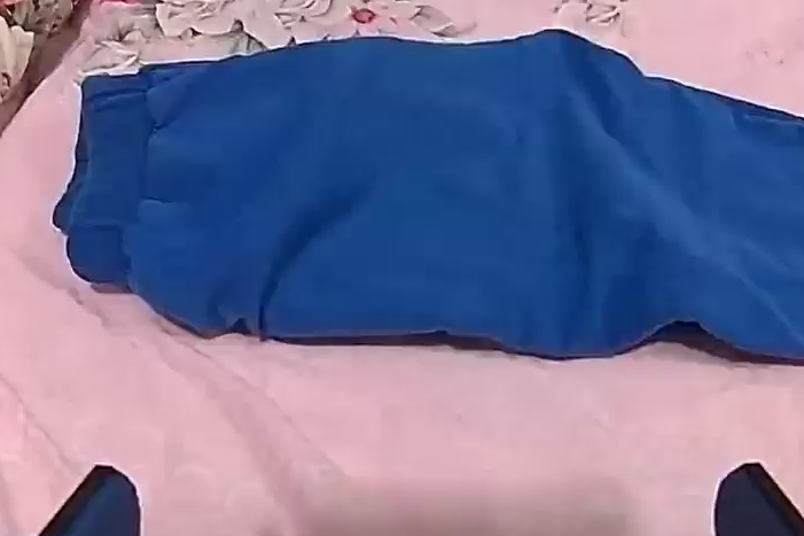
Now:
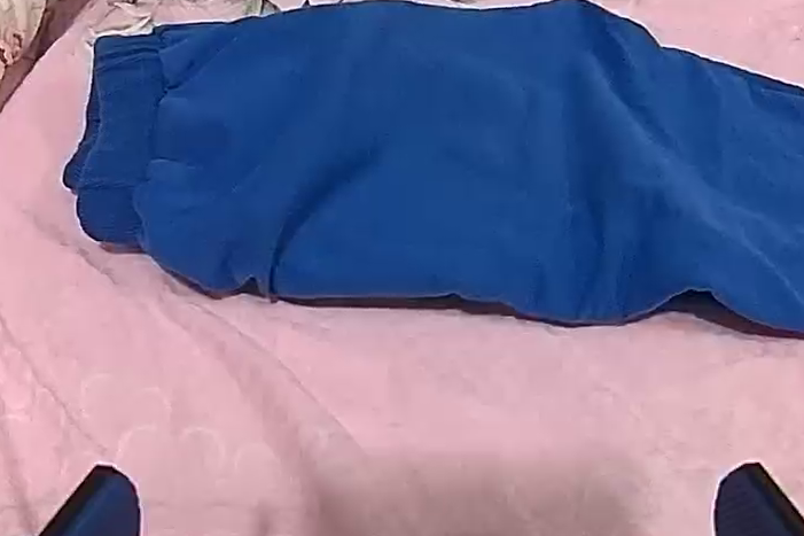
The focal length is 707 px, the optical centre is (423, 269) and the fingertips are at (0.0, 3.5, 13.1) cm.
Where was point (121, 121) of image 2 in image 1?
[109, 160]
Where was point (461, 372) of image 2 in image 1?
[452, 407]
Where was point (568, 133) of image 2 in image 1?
[554, 166]
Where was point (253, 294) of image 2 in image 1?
[243, 334]
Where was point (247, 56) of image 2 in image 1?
[233, 95]
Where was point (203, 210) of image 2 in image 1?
[193, 250]
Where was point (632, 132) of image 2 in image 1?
[618, 163]
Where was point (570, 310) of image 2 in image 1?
[559, 343]
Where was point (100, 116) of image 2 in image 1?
[88, 156]
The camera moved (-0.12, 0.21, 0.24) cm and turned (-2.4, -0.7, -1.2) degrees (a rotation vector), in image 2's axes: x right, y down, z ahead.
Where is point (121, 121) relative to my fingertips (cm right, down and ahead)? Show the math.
In image 1: (109, 160)
Lens distortion: too large to triangulate
Depth by eye ≈ 29.1 cm
Right of the camera ≈ -13.5 cm
Down from the camera ≈ -6.6 cm
Offset = (right, down, depth) - fingertips = (-13.5, -6.6, 29.1) - (0.0, 3.5, 13.1) = (-13.5, -10.1, 16.0) cm
Is that point where the fingertips would close? no
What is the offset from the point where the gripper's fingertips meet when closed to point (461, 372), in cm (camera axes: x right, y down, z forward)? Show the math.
In image 1: (452, 407)
Lens distortion: small
Corrected for the turn = (452, 407) rotated by (2.4, 0.7, 1.2) degrees = (458, 377)
Disparity in y = 377 - 372 = 5 px, too small to triangulate
Depth by eye ≈ 25.0 cm
Right of the camera = (x - centre x) · depth / focal length = (461 - 423) · 25.0 / 707 = 1.3 cm
Down from the camera = (y - centre y) · depth / focal length = (372 - 269) · 25.0 / 707 = 3.6 cm
Offset = (right, down, depth) - fingertips = (1.3, 3.6, 25.0) - (0.0, 3.5, 13.1) = (1.3, 0.1, 11.9) cm
Is that point where the fingertips would close? no
